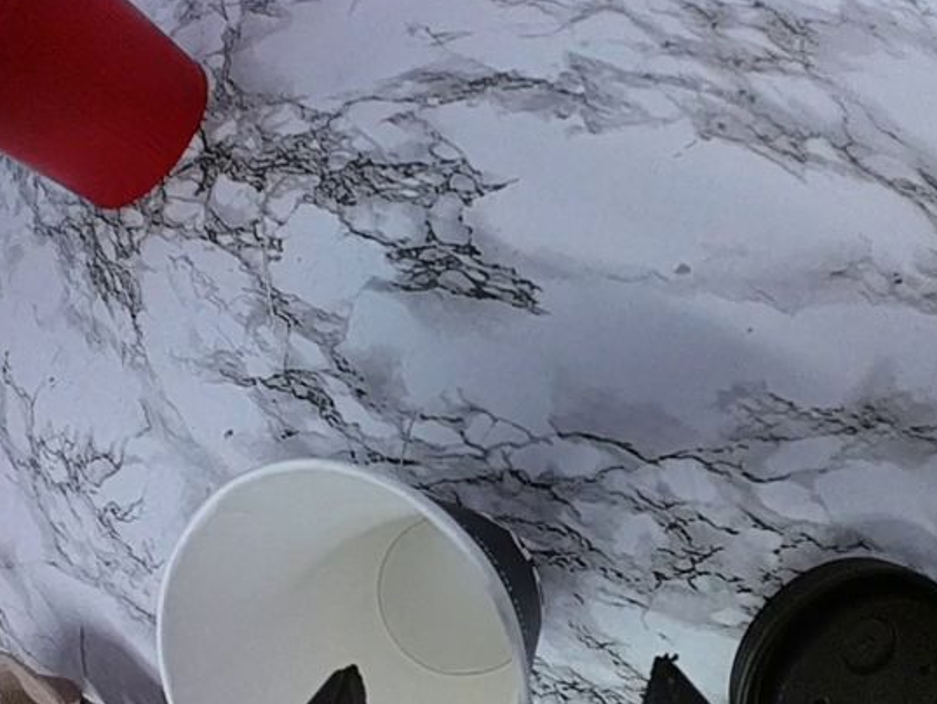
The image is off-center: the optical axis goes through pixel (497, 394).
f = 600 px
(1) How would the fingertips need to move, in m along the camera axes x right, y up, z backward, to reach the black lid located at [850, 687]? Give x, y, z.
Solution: 0.110, -0.041, -0.058
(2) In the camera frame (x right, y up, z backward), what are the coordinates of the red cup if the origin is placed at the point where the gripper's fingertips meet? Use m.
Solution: -0.197, 0.194, -0.110
